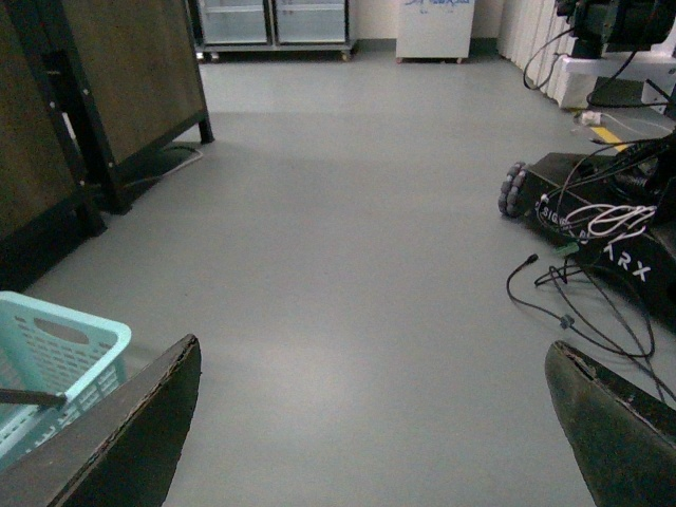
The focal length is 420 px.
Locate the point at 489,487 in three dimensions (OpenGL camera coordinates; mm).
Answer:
(208, -315, -574)

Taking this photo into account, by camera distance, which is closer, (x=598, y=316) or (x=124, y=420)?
(x=124, y=420)

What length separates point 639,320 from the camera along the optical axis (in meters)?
0.827

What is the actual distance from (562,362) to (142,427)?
0.286ft

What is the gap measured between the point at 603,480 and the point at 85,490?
0.092 metres

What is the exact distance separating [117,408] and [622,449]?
3.58 inches

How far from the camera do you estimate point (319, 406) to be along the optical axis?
2.274 feet

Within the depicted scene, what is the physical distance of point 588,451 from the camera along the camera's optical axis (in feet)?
0.279

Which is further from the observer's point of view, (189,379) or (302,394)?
(302,394)

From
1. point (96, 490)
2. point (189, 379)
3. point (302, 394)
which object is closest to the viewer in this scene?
point (96, 490)

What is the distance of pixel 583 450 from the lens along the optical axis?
0.283ft

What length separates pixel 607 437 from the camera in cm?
8.0

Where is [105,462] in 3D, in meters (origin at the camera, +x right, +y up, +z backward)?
(-0.036, -0.032, -0.065)

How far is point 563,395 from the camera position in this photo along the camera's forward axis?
92mm

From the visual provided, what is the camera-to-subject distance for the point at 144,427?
2.92 inches

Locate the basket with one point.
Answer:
(63, 331)

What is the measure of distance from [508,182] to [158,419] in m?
1.160

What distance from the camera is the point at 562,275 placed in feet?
3.140
